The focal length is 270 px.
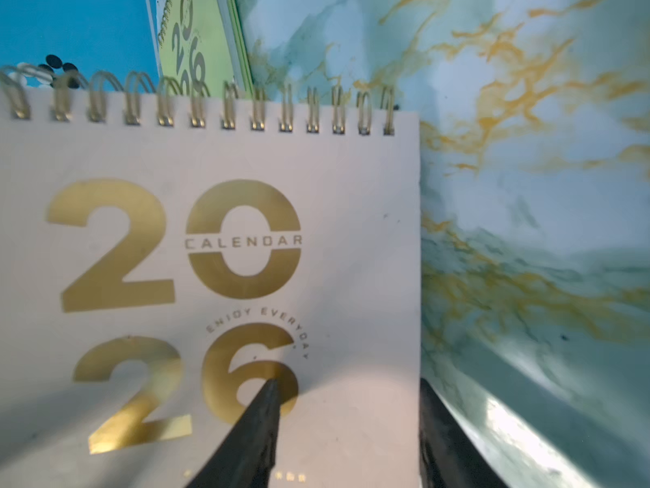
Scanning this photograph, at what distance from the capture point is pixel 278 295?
9.3cm

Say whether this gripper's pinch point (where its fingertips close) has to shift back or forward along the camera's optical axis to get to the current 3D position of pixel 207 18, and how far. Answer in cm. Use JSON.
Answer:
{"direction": "forward", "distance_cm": 11.1}

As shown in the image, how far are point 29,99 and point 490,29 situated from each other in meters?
0.131

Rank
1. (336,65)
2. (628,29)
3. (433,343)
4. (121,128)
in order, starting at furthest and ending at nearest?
(336,65)
(433,343)
(121,128)
(628,29)

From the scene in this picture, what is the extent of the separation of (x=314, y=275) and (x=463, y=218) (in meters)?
0.054

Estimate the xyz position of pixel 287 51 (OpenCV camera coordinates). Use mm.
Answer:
(-20, -101, 152)

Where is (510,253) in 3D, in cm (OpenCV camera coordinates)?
(5.8, 0.3, 8.2)

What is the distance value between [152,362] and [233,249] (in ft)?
0.134

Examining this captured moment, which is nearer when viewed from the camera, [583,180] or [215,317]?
[583,180]

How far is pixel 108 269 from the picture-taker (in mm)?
83

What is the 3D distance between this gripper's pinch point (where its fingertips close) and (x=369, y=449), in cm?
2.1

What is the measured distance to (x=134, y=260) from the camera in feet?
0.277

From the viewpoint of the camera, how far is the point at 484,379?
0.303 feet

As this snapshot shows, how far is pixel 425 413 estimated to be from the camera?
0.078m

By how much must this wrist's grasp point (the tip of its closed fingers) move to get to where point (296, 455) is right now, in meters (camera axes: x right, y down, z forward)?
(-0.015, 0.020, 0.001)

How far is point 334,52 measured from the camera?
12.6 centimetres

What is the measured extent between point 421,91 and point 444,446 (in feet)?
0.339

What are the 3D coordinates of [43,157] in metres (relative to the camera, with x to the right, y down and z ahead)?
(-0.076, -0.022, 0.078)

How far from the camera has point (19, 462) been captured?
0.275 feet

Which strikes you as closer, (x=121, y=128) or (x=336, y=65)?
(x=121, y=128)

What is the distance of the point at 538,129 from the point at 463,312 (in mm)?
58

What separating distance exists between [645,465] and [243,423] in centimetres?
10.2

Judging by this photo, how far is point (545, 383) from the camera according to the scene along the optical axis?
0.259 feet

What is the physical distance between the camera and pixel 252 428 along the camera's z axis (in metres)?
0.072

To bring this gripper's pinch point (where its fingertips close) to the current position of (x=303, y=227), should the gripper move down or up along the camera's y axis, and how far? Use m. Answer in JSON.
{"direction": "up", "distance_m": 0.054}

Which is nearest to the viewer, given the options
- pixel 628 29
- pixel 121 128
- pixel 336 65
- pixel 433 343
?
pixel 628 29
